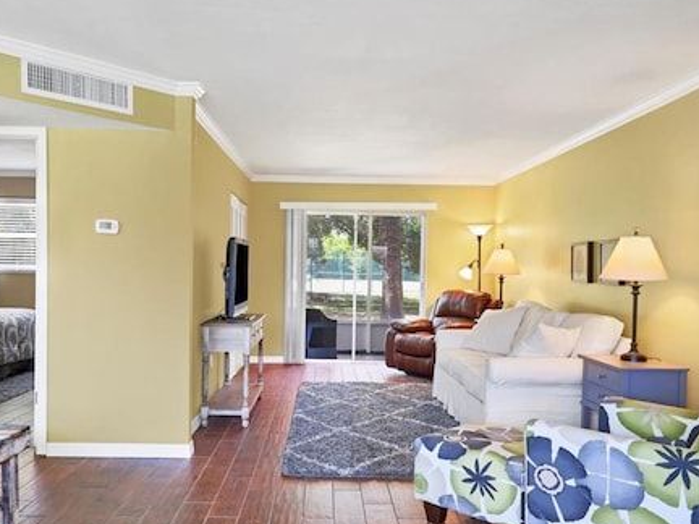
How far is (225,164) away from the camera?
5115 millimetres

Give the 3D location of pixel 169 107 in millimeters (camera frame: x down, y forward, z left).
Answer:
(-1007, 3483, 1182)

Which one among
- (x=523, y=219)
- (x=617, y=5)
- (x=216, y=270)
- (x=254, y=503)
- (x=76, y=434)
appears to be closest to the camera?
(x=617, y=5)

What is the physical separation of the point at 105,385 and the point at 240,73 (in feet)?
7.19

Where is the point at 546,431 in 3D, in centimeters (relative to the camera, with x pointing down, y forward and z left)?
(69, 224, -80)

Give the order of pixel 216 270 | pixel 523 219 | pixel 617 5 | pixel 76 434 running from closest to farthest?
pixel 617 5 → pixel 76 434 → pixel 216 270 → pixel 523 219

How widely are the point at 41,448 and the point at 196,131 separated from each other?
7.82 feet

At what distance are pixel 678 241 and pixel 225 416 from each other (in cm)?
351

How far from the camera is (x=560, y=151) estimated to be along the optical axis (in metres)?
5.16

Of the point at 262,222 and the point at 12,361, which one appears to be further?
the point at 262,222

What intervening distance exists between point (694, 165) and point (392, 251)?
4.09 meters

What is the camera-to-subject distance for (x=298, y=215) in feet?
22.7

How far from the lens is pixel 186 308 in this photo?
352 centimetres

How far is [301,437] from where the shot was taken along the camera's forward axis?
3.95 m

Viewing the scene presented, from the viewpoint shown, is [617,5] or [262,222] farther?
[262,222]

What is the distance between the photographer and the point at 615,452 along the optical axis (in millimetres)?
2083

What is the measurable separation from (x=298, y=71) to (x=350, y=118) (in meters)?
1.06

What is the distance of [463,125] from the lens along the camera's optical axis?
4432mm

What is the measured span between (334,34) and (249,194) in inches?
171

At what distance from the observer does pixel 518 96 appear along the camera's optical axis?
3.68 m

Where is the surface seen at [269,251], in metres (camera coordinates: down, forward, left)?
(-0.13, 6.94, 1.04)

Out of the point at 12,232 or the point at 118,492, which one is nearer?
the point at 118,492

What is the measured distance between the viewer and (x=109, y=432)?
350 cm
